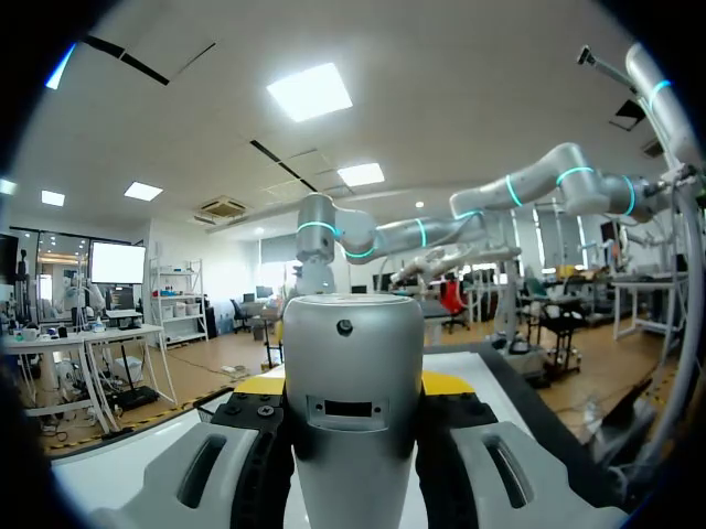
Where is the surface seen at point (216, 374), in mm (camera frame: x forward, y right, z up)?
(2318, -1756, -1266)

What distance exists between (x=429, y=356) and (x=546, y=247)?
490.2 centimetres

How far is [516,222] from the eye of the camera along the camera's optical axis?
4.342 metres

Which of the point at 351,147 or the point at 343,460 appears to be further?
the point at 351,147

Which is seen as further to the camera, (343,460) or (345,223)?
(345,223)

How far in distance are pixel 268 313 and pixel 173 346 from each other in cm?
294.1

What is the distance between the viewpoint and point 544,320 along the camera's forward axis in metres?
1.898

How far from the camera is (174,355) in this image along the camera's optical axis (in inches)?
109.25

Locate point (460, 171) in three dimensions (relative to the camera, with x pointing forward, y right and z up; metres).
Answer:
(3.207, 1.623, 1.605)

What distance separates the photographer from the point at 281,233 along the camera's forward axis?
17.437ft

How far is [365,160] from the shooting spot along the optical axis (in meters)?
2.924

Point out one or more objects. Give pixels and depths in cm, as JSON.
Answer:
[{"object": "inspection probe", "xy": [353, 365], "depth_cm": 6.7}]

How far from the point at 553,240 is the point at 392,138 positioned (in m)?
3.913

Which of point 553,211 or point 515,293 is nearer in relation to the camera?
point 515,293

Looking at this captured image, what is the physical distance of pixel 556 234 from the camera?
343.2 centimetres

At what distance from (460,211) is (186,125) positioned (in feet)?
8.323

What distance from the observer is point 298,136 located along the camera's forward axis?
7.246 ft

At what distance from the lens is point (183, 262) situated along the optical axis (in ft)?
13.074
